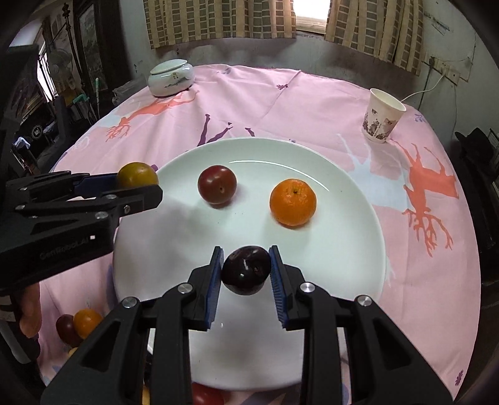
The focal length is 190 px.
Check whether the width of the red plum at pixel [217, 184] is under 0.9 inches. no
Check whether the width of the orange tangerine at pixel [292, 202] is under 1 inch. no
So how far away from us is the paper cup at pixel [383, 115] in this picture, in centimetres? Roughly 22.8 centimetres from the viewpoint.
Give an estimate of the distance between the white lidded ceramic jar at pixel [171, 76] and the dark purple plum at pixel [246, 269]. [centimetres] The distance is about 50.1 centimetres.
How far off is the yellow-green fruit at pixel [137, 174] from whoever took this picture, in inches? It's 5.1 inches away.
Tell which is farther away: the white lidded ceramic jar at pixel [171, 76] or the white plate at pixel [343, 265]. My answer is the white lidded ceramic jar.
